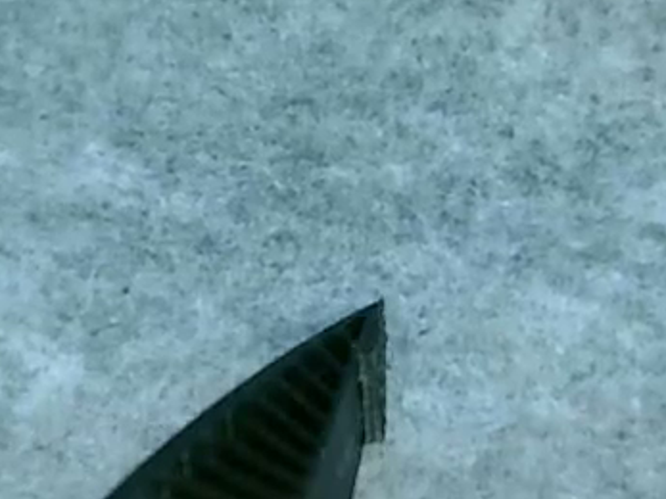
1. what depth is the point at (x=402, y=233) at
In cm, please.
About 12 cm.
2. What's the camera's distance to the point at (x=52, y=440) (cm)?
About 13 cm.
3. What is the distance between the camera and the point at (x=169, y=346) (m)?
About 0.12 m.
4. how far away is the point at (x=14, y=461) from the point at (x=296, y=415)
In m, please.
About 0.05 m.
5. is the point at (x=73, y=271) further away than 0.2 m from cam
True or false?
False.
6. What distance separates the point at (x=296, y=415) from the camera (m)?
About 0.10 m.
